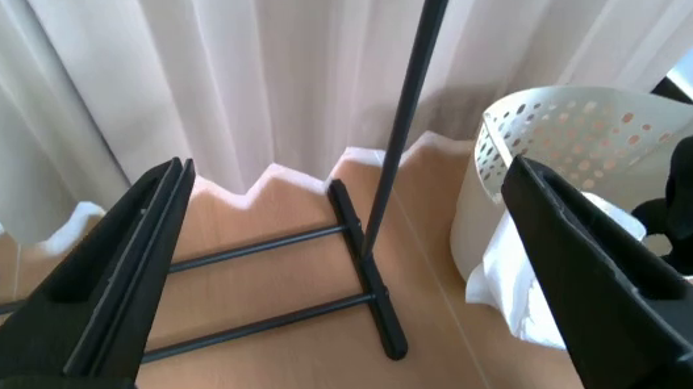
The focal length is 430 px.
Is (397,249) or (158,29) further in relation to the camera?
(397,249)

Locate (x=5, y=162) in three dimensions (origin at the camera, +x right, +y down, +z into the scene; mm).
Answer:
(-585, -56, 695)

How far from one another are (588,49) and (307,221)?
74.2 cm

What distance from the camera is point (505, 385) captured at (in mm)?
797

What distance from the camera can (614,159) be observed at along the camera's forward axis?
2.955ft

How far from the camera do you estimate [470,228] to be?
791 mm

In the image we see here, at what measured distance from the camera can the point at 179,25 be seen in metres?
0.617

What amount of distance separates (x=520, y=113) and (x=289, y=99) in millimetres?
441

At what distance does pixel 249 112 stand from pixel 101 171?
0.951 feet

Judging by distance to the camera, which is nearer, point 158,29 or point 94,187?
point 158,29

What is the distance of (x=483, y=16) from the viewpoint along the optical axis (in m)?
0.834

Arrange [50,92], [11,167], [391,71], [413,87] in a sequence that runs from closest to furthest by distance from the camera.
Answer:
[413,87] < [50,92] < [11,167] < [391,71]

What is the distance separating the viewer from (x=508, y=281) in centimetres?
61.7

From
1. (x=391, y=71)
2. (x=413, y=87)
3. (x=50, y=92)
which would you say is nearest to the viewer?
(x=413, y=87)

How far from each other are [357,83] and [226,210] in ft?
1.315

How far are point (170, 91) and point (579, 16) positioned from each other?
82.1 cm

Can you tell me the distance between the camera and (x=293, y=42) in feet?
2.443

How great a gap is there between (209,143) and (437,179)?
1.792ft

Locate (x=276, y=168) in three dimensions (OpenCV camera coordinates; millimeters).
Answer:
(-166, -61, 1017)

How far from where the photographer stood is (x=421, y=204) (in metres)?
1.019

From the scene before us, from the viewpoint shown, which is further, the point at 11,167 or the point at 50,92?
the point at 11,167

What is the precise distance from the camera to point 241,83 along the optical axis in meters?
0.759

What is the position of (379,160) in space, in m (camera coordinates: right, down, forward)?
(0.080, -0.083, 1.076)
